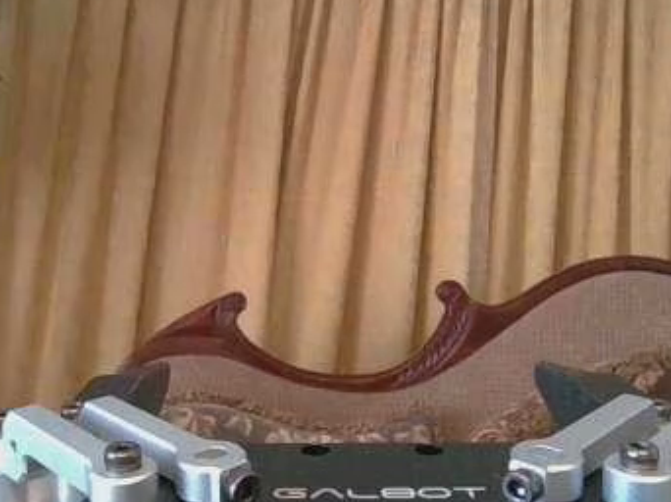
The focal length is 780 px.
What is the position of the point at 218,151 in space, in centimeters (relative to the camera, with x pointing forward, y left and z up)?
(252.1, 38.4, 32.8)

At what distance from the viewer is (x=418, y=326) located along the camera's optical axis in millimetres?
2524

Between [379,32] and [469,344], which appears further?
[379,32]

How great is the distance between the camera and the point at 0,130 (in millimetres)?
2435

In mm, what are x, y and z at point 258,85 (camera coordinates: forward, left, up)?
(2503, 254, 545)

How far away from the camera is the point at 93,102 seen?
8.087 ft

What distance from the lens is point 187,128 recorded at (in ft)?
8.241

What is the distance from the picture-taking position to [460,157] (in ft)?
8.315

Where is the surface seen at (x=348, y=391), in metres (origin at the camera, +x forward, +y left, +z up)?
(1.973, -0.031, -0.349)

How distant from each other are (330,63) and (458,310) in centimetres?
99.2

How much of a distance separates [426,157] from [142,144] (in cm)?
93.0

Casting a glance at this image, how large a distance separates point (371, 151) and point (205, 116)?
1.845 ft

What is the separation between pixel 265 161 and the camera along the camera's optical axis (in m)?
2.485

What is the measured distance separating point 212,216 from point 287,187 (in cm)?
26.2

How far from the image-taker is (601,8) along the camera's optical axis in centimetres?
265.4

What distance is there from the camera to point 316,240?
2.543 meters

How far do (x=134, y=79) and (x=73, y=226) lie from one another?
51.6 centimetres

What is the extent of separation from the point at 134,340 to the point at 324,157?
84.6cm

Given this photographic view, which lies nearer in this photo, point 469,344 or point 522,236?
point 469,344

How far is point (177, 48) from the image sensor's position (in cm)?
250.0

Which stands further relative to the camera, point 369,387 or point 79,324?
point 79,324
